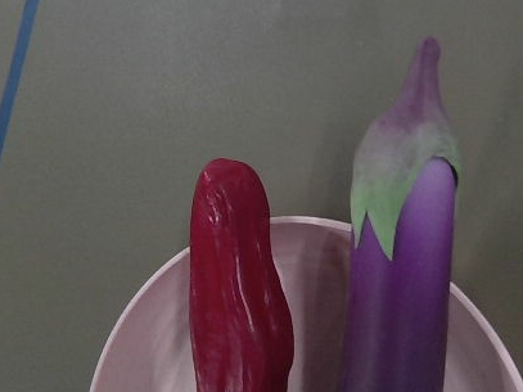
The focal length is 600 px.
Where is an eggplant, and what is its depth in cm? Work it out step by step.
Pixel: (398, 333)
Opposite edges: (351, 254), (450, 264)
Apparent size = √((450 − 351)² + (264 − 254)²) = 100 px
Physical size ≈ 3.5 cm
Distance = focal length × physical size ÷ apparent size = 600 × 3.5 ÷ 100 = 21.0 cm
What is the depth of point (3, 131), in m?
0.363
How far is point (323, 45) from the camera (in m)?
0.294
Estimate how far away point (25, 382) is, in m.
0.328
